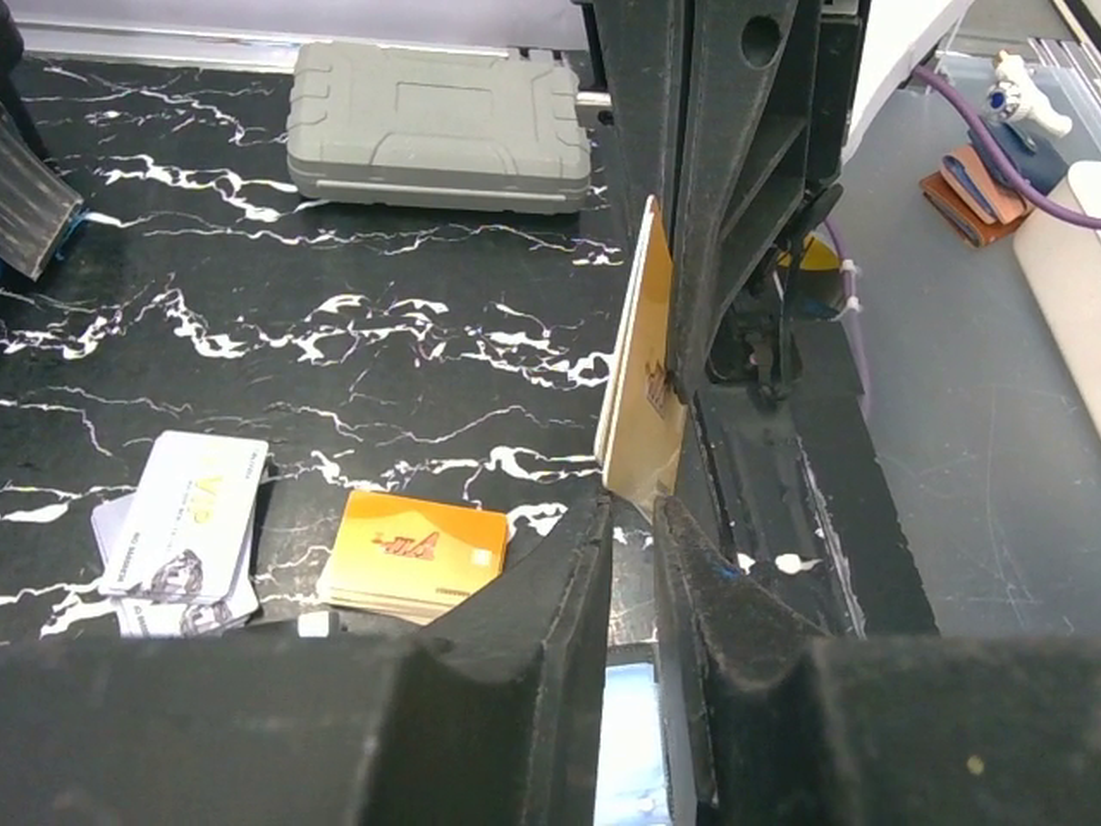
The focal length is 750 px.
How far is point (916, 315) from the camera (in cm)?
58.8
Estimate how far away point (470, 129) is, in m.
0.508
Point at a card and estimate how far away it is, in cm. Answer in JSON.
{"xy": [179, 542], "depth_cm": 36.8}
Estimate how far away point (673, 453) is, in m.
0.194
